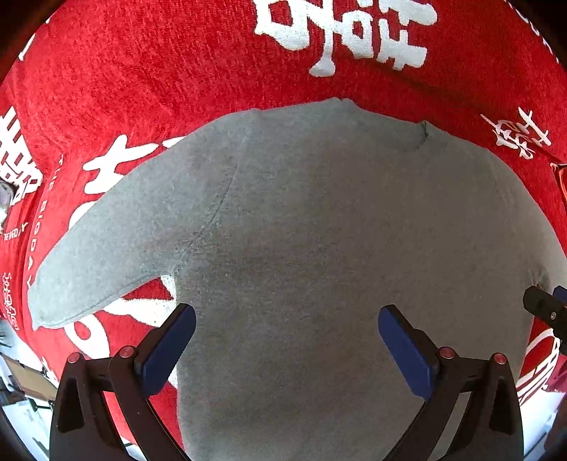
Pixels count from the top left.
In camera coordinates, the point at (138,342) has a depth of 6.4 inches.
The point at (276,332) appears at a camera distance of 6.2 inches.
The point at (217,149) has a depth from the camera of 7.9 inches.
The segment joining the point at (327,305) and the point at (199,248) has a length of 4.4 inches.
